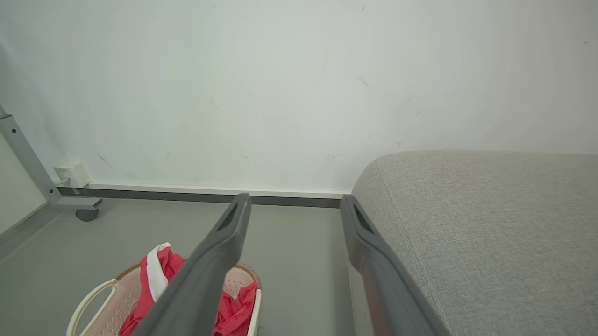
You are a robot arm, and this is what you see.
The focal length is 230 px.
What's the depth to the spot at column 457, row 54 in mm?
approx. 542 millimetres
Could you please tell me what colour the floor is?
It is grey.
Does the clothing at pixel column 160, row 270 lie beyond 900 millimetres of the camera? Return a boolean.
false
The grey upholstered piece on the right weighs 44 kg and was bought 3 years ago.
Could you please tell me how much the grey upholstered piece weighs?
It weighs 44 kg.
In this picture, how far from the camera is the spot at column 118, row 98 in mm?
approx. 692 millimetres
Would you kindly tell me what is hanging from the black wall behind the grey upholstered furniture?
The wall is white, and nothing hangs there.
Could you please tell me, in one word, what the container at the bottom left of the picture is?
Basket
